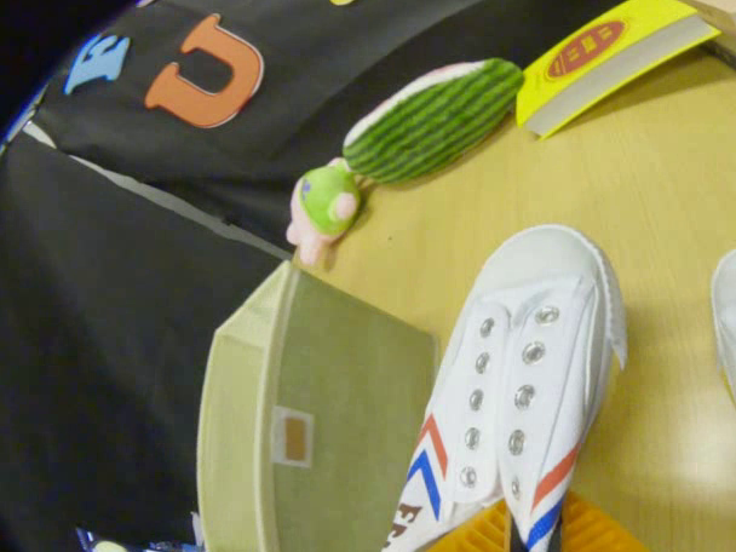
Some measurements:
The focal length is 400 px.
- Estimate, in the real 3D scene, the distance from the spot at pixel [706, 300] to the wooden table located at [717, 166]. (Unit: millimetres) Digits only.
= 152
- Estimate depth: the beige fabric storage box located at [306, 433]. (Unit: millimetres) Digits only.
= 243
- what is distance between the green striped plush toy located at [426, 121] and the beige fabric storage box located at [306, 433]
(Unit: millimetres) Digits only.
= 443
